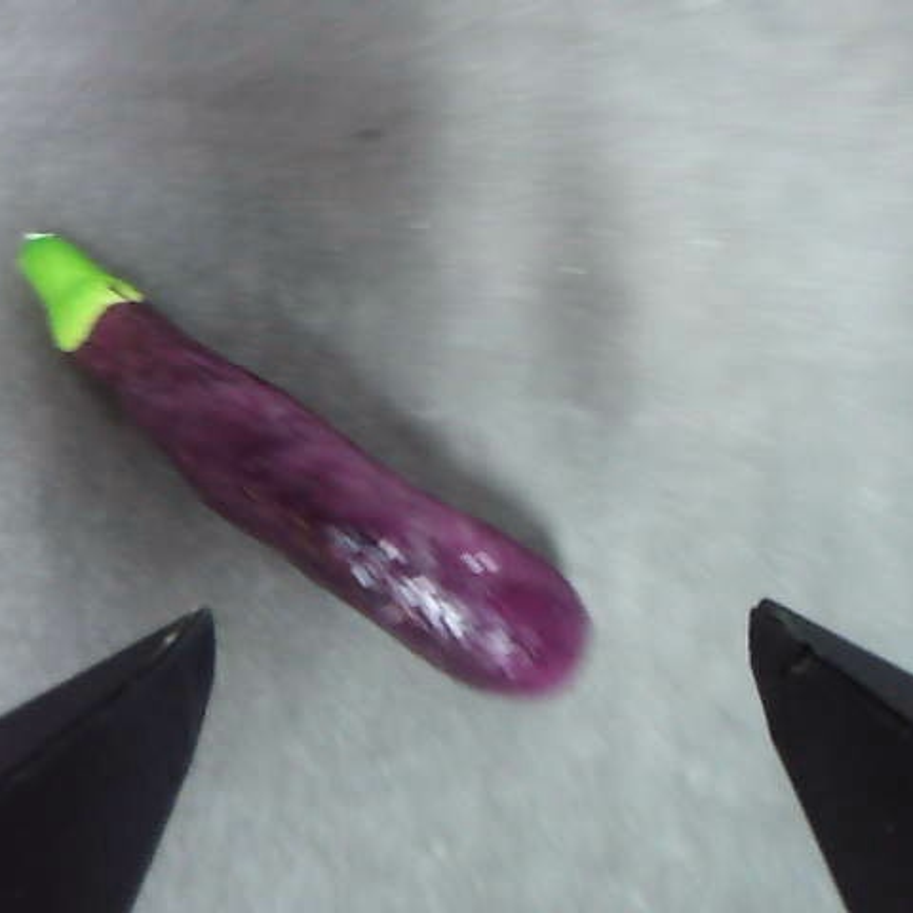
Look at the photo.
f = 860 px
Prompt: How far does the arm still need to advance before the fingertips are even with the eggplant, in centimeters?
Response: 7.5

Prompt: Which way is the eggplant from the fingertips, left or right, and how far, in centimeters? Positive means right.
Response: -3.9

